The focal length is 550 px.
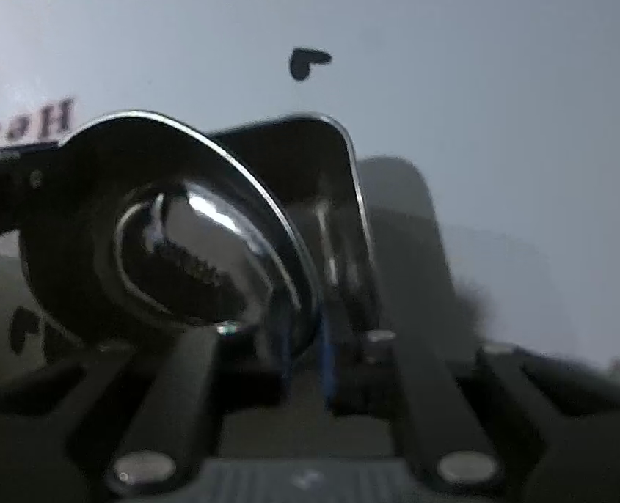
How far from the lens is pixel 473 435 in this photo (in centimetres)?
6.5

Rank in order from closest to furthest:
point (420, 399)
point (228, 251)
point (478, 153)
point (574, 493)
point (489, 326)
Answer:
point (574, 493)
point (420, 399)
point (228, 251)
point (489, 326)
point (478, 153)

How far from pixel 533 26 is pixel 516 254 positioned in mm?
152

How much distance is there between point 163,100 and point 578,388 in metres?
0.295

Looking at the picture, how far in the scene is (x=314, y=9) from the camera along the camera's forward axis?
323mm

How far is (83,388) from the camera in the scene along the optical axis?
0.244 feet

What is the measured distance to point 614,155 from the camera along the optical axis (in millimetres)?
257

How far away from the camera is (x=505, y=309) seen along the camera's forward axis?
0.780 feet

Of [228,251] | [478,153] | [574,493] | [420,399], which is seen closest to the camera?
[574,493]

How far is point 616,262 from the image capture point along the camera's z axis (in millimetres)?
237

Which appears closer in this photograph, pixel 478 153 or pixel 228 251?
pixel 228 251

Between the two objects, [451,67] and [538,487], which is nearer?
[538,487]

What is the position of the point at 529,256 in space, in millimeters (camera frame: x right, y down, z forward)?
(105, 4, 245)

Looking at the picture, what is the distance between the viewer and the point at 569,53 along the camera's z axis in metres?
0.283

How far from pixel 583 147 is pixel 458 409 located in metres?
0.240

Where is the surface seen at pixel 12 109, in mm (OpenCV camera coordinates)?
(-211, -95, 333)

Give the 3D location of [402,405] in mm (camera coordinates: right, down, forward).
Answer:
(13, 23, 76)

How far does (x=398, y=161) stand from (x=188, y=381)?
0.215 meters

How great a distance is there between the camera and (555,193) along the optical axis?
0.834 feet

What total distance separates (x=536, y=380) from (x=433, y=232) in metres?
0.183

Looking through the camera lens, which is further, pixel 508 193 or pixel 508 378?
pixel 508 193

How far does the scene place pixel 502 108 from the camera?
277 mm

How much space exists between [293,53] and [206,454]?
28.6 cm
